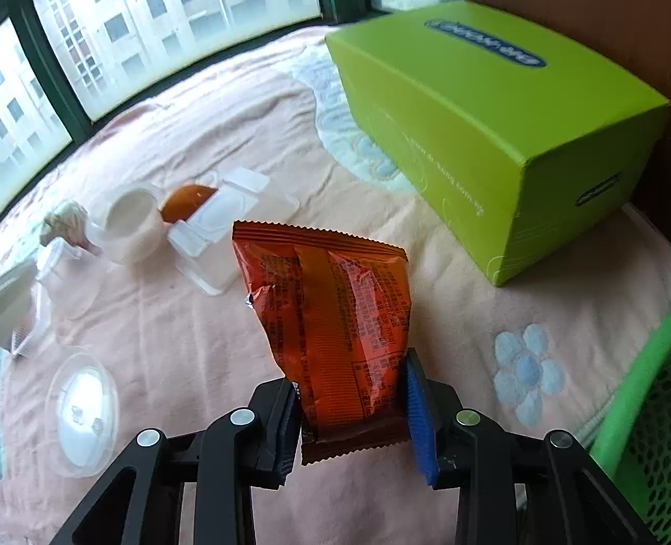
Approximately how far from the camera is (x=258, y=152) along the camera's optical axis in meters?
0.265

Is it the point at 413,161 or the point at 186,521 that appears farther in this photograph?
the point at 413,161

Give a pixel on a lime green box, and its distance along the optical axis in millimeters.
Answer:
[497,113], 98 millimeters

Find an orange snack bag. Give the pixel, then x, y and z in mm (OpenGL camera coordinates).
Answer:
(336, 294), at (0, -8, -119)

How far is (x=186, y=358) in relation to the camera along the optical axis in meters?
0.165

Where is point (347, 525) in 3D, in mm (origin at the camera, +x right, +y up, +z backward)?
(3, -107, -104)

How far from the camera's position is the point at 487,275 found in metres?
0.155

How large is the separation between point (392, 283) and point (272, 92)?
325mm

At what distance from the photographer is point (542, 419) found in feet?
0.368

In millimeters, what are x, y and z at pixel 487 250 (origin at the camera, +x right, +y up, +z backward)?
(73, 11, -141)

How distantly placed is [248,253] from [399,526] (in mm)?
129

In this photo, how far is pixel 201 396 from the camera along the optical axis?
0.494 feet

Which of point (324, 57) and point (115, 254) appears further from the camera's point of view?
point (324, 57)

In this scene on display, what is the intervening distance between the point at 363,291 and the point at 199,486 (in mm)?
88

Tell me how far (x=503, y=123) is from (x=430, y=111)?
0.040m

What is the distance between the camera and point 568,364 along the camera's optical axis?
12.2 centimetres

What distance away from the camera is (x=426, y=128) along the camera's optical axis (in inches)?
5.47

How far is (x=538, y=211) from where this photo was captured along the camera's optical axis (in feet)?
0.354

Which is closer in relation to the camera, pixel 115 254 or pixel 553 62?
pixel 553 62
